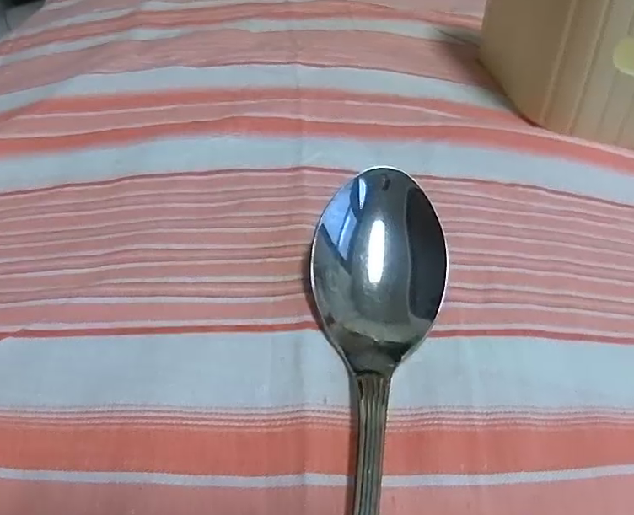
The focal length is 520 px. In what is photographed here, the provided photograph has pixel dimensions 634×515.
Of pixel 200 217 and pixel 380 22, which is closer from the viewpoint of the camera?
pixel 200 217

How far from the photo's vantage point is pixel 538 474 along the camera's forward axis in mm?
113

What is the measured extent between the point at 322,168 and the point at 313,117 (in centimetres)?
4.5

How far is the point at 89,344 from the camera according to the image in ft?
0.45

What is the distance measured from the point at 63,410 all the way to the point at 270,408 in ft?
0.18

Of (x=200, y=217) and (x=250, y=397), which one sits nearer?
(x=250, y=397)

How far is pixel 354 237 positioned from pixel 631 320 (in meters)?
0.10

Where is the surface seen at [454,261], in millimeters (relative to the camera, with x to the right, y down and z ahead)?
(45, 0, 169)

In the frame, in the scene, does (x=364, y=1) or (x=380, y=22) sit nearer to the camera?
(x=380, y=22)

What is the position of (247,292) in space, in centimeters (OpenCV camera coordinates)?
(-2.0, 1.0, 15.3)

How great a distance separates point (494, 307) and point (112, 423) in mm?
115

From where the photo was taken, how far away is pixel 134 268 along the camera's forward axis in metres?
0.16

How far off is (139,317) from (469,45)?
311 mm

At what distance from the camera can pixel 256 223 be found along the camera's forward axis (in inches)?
7.01

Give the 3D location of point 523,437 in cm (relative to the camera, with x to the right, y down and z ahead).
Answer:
(5.4, 4.4, 12.1)

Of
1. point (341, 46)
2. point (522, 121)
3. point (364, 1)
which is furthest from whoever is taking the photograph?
point (364, 1)

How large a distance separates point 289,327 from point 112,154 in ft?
0.41

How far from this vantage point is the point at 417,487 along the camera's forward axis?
11.0 cm

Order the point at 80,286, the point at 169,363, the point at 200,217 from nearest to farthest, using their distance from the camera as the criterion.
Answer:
the point at 169,363 < the point at 80,286 < the point at 200,217

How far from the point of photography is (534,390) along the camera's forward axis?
0.13m

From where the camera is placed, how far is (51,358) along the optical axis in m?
0.13

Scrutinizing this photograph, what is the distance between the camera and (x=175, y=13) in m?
0.38

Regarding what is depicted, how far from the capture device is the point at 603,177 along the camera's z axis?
0.733 ft
